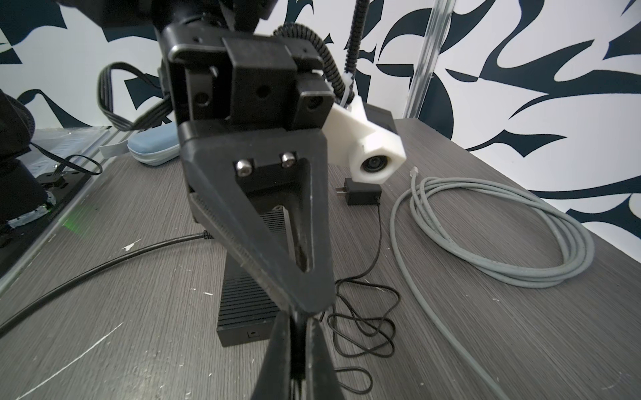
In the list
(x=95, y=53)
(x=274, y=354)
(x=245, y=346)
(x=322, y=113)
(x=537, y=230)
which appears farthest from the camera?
(x=95, y=53)

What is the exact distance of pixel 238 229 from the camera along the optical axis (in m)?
0.089

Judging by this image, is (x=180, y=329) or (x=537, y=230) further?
(x=537, y=230)

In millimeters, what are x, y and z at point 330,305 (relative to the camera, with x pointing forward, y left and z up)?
(94, -10, -41)

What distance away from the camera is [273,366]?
0.067 metres

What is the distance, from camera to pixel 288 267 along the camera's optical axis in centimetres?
9.2

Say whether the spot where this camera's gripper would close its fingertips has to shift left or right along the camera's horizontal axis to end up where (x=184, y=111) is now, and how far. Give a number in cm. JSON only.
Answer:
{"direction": "left", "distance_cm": 5.2}

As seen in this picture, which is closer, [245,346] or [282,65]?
[282,65]

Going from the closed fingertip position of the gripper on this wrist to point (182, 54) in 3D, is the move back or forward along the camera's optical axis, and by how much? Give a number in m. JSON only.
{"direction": "back", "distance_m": 0.017}

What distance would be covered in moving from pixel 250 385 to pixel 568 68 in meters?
0.589

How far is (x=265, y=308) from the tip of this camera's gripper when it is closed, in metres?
0.112

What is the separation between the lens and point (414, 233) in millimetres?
300

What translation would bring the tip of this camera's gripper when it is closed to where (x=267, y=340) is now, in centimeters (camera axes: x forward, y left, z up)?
(10.6, 3.4, -6.5)

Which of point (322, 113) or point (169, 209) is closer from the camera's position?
point (322, 113)

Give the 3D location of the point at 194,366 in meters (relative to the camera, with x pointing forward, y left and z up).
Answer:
(0.184, 0.092, -0.127)

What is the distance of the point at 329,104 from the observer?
0.355 ft

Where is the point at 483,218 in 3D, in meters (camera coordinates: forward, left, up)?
(0.325, -0.257, -0.022)

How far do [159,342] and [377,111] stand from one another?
0.255 metres

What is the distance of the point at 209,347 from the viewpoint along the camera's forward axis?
195mm

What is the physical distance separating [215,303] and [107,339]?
0.300 feet

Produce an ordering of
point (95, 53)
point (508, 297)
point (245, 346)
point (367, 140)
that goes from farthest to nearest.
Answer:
point (95, 53), point (508, 297), point (245, 346), point (367, 140)

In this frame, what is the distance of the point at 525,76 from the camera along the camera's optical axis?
407 millimetres

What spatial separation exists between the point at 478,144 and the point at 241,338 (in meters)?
0.587

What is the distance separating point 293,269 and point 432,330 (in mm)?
190

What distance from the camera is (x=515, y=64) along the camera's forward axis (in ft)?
1.381

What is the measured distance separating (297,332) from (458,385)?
17.8cm

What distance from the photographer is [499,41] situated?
1.451 feet
